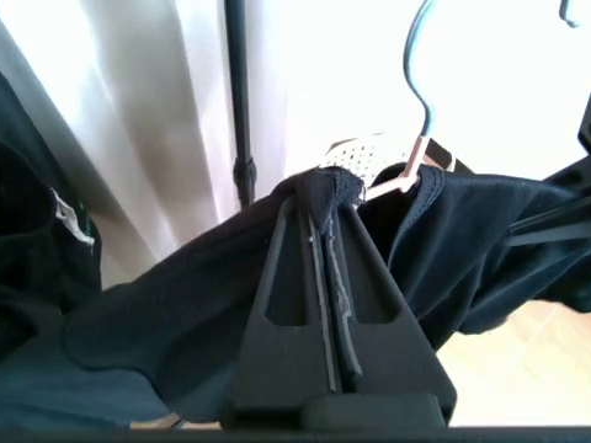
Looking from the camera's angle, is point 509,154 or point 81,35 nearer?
point 81,35

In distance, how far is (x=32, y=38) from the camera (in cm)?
41.1

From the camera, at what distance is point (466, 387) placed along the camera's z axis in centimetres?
124.1

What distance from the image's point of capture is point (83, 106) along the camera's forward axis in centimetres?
52.5

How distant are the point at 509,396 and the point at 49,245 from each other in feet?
4.37

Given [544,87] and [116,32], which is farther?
[544,87]

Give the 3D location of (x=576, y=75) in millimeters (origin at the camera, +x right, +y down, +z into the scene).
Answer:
(767, -399, 1100)

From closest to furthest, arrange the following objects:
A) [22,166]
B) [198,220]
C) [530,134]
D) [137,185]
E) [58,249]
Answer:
[22,166], [58,249], [137,185], [198,220], [530,134]

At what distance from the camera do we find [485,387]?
1246mm

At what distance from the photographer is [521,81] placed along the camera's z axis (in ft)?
3.99

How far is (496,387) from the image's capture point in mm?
1247

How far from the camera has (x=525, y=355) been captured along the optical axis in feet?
4.28

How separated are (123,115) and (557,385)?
1432 mm

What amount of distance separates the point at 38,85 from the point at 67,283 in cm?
23.1

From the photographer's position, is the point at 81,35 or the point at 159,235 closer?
the point at 81,35

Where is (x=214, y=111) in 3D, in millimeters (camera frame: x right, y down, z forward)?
(-147, -200, 720)

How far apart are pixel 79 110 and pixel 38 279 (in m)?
0.25

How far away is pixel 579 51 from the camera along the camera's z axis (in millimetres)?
1065

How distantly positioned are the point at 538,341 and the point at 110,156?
1.40 meters

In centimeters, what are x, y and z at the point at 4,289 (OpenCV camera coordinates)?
(-24.1, 5.7, 32.1)

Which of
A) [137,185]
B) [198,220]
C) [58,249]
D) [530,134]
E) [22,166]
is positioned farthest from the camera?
[530,134]

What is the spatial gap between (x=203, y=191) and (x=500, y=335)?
1090 millimetres

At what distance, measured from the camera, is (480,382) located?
4.114 feet
